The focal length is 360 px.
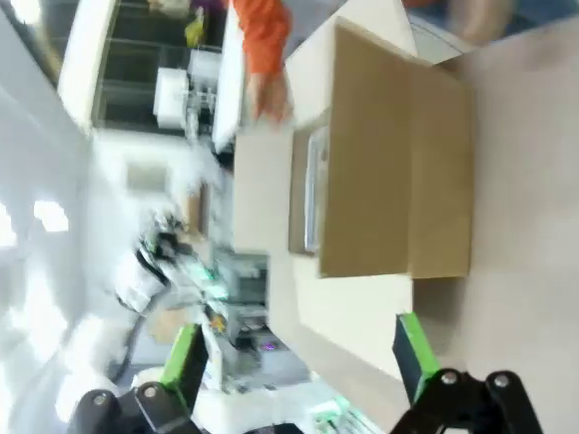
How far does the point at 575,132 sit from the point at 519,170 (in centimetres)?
8.9

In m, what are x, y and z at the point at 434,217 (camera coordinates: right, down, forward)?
(0.163, 0.000, 0.388)

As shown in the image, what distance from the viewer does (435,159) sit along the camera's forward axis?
0.387 m

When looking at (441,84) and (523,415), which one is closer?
(523,415)

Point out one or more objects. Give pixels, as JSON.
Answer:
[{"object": "box", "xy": [388, 181]}]

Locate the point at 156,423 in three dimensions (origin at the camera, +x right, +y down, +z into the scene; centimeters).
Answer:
(-3.4, 5.4, 8.0)

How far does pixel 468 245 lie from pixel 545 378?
0.187 metres

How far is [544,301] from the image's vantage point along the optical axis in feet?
1.010

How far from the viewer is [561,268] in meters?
0.290

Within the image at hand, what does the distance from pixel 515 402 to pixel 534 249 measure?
324mm

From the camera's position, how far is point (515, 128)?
0.356m

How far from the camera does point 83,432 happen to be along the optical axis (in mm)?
72

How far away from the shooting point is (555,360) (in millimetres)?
281

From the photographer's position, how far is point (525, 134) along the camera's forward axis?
0.342 m

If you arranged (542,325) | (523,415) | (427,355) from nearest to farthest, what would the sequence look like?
(523,415) → (427,355) → (542,325)

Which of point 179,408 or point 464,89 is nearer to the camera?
point 179,408

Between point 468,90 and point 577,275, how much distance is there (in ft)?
0.909

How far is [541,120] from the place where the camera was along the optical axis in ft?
1.040
